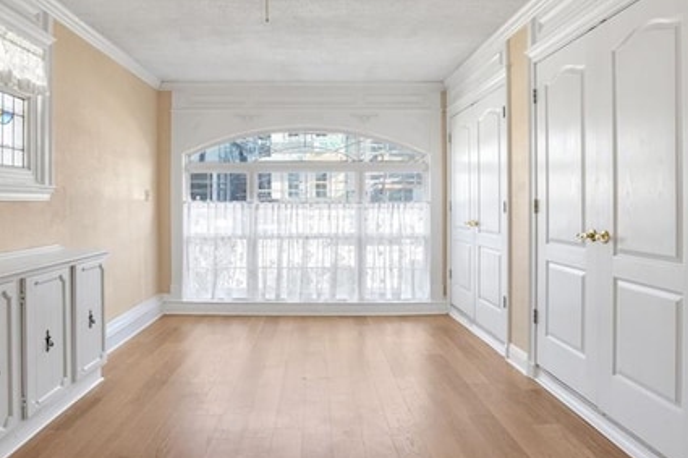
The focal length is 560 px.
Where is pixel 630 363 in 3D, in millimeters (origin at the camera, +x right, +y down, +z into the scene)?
(1430, 668, 2899)

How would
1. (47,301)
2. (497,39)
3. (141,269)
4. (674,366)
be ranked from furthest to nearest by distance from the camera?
(141,269)
(497,39)
(47,301)
(674,366)

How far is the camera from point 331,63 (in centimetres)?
545

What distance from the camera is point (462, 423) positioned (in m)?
3.28

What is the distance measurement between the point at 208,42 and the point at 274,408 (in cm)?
309

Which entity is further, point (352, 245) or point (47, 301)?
point (352, 245)

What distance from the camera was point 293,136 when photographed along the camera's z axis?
21.1ft

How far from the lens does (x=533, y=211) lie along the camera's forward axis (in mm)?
4013

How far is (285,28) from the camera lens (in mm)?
4363

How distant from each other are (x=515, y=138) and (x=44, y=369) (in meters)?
3.59

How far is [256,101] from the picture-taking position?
248 inches

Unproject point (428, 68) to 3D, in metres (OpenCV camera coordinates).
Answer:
(0.86, -1.65, 5.74)

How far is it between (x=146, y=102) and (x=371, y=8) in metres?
3.03

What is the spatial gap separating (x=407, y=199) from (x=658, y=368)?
13.2ft

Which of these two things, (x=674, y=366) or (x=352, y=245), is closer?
(x=674, y=366)

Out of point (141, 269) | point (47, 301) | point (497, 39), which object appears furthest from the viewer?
point (141, 269)

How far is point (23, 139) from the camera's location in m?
3.60

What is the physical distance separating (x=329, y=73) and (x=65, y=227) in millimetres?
3064

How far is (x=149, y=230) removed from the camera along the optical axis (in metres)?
6.00

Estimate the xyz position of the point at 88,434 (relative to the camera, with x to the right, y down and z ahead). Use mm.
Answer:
(-1389, 1111, 3047)

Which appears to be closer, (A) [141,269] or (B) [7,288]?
(B) [7,288]

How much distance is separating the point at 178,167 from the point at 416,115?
2.78 m

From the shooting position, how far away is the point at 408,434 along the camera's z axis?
3093 mm
